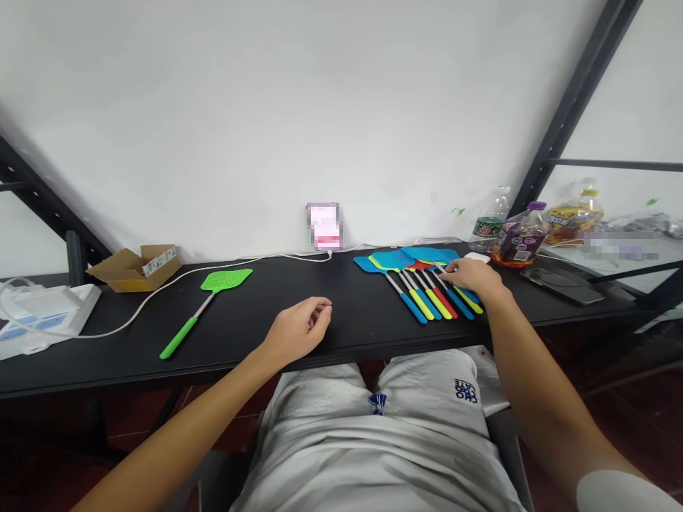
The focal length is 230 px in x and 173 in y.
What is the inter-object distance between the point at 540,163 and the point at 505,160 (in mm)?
82

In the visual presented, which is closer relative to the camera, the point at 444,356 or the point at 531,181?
the point at 444,356

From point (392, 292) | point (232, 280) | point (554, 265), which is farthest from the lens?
point (554, 265)

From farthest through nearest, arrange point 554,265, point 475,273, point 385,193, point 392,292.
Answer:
point 554,265
point 385,193
point 392,292
point 475,273

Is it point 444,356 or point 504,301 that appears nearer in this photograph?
point 504,301

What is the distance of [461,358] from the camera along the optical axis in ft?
1.61

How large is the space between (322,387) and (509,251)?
1.858 ft

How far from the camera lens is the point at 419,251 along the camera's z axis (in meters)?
0.64

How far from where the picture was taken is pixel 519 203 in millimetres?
647

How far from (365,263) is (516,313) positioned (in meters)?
0.34

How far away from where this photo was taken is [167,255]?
592mm

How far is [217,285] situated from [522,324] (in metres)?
0.59

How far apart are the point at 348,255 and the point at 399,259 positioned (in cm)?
15.4

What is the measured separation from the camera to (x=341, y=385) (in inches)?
17.13

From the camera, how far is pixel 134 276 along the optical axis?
521 mm

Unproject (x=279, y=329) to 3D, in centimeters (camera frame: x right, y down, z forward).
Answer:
(-8.5, 13.4, 31.7)

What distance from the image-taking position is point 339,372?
48.1 centimetres

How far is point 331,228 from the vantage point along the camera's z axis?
62.6cm

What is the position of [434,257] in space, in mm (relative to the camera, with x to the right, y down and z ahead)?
(250, 6, 592)

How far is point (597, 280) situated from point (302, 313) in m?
0.67

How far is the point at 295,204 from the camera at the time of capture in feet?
2.07

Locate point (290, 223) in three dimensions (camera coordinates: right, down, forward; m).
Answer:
(-0.142, -0.118, 0.639)

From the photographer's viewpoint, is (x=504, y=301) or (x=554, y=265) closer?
(x=504, y=301)
